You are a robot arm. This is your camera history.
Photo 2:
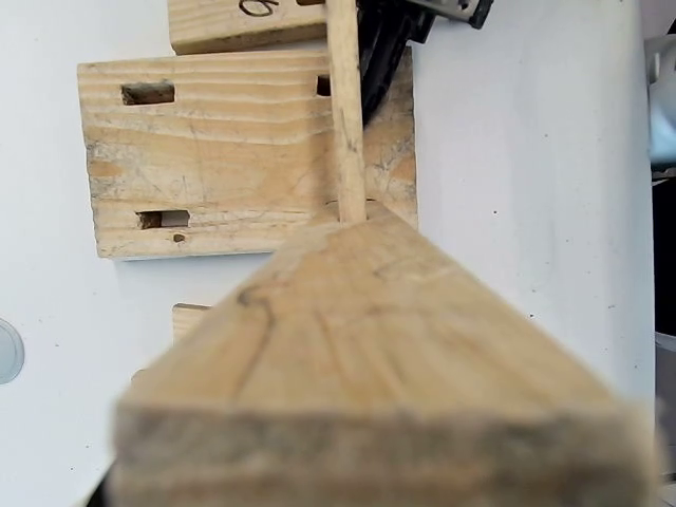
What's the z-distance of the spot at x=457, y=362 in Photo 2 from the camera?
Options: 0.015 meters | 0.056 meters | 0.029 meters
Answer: 0.056 meters
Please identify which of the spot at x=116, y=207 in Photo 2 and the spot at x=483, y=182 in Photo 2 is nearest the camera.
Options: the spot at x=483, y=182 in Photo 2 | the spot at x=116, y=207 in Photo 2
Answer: the spot at x=116, y=207 in Photo 2
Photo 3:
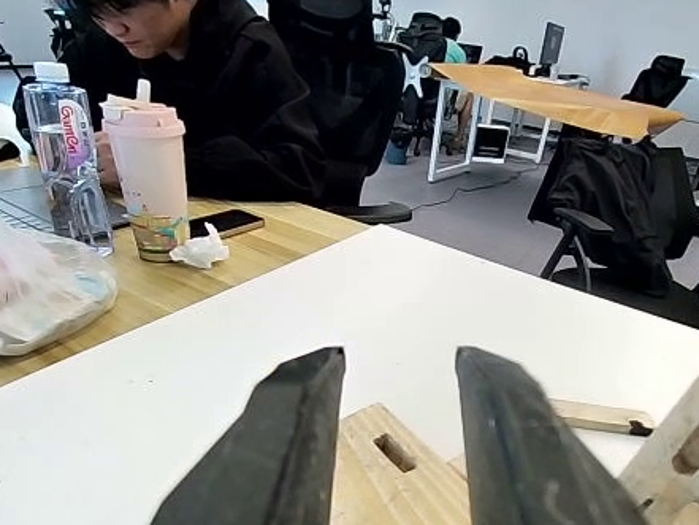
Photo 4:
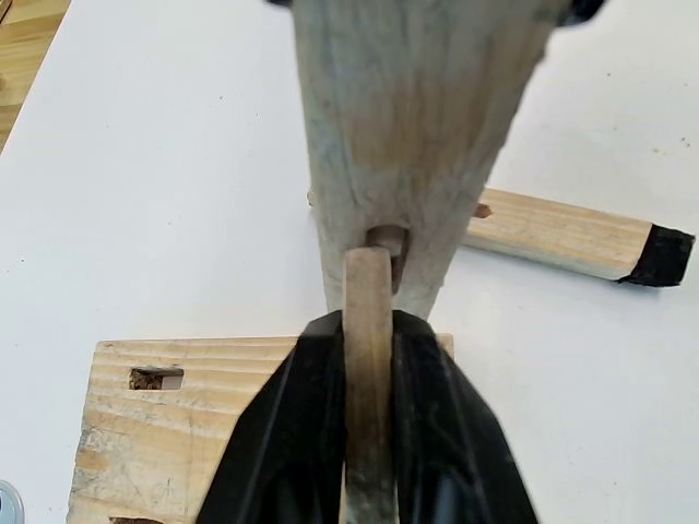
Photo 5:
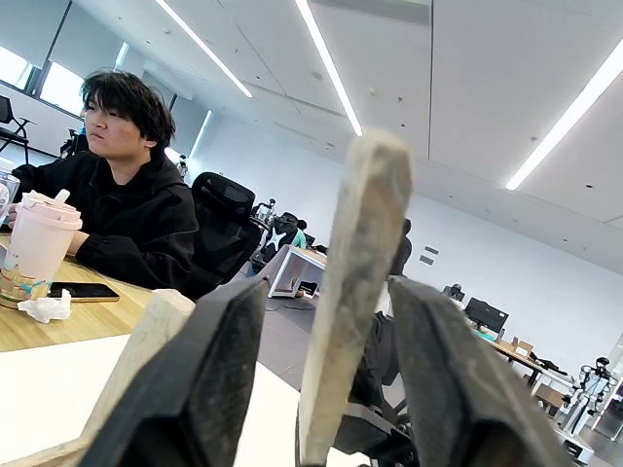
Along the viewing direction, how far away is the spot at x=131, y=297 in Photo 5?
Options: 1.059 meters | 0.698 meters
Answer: 0.698 meters
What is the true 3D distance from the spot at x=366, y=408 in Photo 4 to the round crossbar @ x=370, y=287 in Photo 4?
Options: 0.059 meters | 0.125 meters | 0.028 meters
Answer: 0.028 meters
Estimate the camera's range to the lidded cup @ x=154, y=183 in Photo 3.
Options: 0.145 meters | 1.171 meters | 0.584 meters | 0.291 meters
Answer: 0.584 meters
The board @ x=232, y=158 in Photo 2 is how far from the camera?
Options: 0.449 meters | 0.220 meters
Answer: 0.220 meters
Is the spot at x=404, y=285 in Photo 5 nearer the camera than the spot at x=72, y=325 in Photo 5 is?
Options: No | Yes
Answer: Yes
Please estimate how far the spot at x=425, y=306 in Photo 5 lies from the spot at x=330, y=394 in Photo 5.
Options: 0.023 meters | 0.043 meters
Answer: 0.043 meters
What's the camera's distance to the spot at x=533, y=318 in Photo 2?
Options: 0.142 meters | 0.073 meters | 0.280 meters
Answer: 0.280 meters
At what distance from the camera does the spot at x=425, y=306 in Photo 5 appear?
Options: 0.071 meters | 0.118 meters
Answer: 0.071 meters
